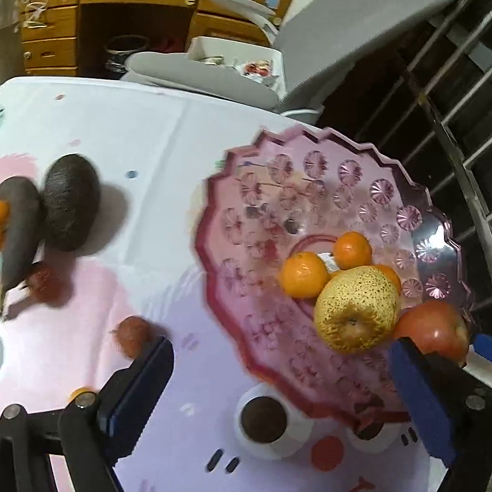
(1) In a horizontally flipped copy of this photo, is the avocado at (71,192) to the right or left of the tangerine at (304,274)?
Solution: right
(2) If you counted objects on each side of the photo's vertical midline, which side's count, left or right, would leave out the avocado?
Solution: right
(3) A scan reads the image's pixels row by row starting from the bottom. Which does it reach first, the yellow pear or the avocado?
Solution: the yellow pear
(4) To approach the yellow pear, should a gripper at the image's centre head right or left in the picture?
Solution: right
(5) In a Cartesian frame with y pointing up over the image, would subtracting the y of the avocado from the y of the yellow pear give a positive or negative number?
Solution: negative
